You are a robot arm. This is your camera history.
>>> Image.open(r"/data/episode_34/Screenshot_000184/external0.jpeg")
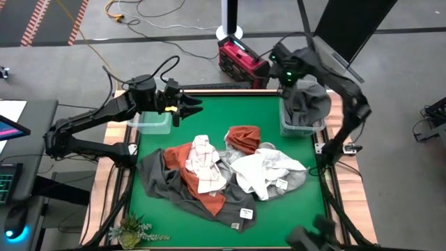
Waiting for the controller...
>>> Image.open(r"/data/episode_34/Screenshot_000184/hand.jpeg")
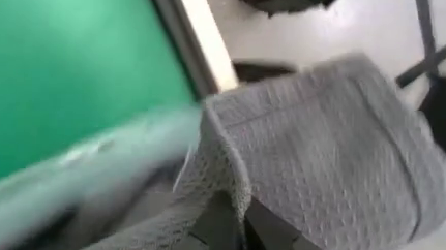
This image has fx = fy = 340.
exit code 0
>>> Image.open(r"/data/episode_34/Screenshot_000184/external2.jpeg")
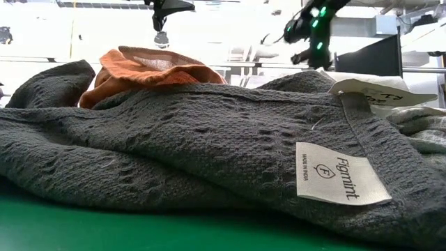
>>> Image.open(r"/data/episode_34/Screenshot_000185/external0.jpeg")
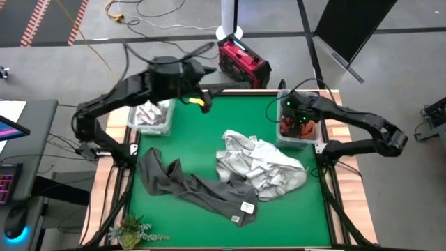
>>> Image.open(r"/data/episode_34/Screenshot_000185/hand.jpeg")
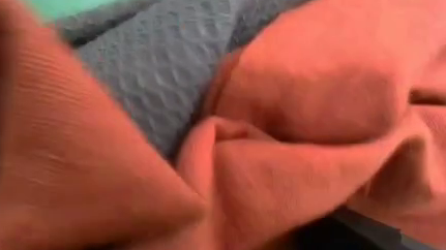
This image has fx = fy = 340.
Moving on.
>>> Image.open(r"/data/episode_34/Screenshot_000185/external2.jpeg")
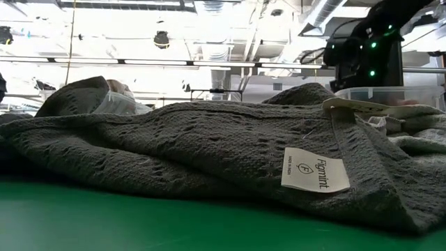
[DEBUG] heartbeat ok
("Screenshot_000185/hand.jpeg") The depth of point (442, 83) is nine centimetres.
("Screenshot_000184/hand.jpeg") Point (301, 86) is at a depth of fourteen centimetres.
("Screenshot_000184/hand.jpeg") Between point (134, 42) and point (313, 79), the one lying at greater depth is point (134, 42).
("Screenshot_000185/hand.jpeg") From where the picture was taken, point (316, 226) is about eight centimetres away.
